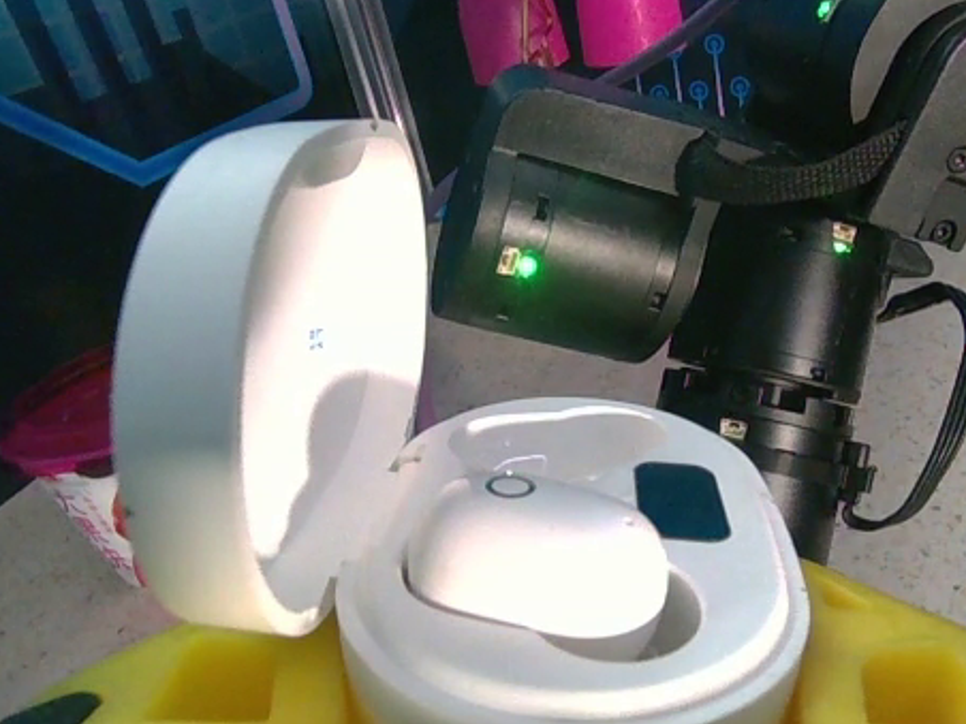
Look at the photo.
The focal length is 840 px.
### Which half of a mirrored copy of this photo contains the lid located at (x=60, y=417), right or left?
Right.

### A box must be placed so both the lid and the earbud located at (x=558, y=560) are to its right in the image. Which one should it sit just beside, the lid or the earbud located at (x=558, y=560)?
The lid.

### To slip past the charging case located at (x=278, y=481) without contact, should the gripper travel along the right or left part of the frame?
Right.

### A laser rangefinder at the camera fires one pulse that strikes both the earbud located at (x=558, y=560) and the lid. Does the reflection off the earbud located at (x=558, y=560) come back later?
No.

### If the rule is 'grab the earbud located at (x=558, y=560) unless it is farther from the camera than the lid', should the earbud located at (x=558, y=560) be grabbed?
Yes.

